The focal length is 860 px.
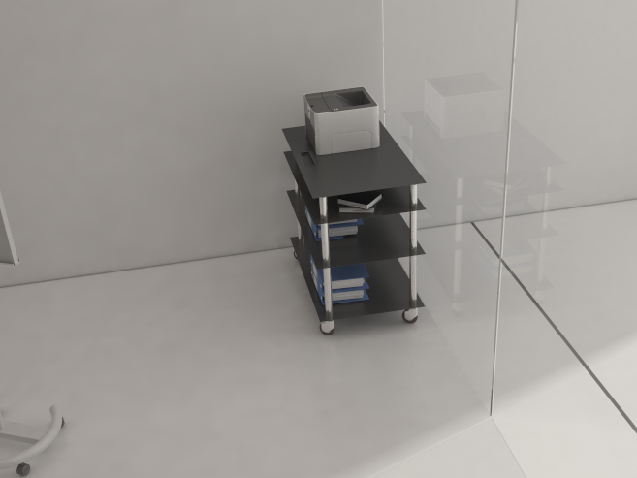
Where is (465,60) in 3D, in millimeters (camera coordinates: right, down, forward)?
(617, -751, 3717)

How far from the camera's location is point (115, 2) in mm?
4658

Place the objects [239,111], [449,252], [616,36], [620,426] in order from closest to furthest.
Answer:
[616,36] → [620,426] → [449,252] → [239,111]

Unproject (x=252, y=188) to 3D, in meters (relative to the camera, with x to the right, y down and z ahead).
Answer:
(-0.41, -0.31, 5.32)

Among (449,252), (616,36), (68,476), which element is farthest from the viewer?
(449,252)

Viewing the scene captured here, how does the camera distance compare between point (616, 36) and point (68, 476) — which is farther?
point (68, 476)

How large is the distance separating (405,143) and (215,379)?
1.68 m

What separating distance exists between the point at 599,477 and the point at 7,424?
261 centimetres

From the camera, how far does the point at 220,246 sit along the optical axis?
546 centimetres

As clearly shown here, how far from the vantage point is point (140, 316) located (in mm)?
4911

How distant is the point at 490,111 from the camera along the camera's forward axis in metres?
3.52

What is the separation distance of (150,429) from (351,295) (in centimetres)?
132

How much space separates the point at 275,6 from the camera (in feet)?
15.9

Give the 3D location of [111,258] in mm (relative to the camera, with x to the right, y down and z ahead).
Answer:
(-1304, 122, 5350)

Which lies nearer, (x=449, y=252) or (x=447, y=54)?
(x=447, y=54)

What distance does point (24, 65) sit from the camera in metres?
4.71

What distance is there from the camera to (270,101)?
16.7ft

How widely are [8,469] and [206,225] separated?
6.76 ft

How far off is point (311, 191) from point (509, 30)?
1.37 m

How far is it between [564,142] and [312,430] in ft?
5.97

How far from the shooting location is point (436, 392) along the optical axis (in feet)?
13.7

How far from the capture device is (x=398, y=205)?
174 inches

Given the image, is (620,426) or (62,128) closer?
(620,426)
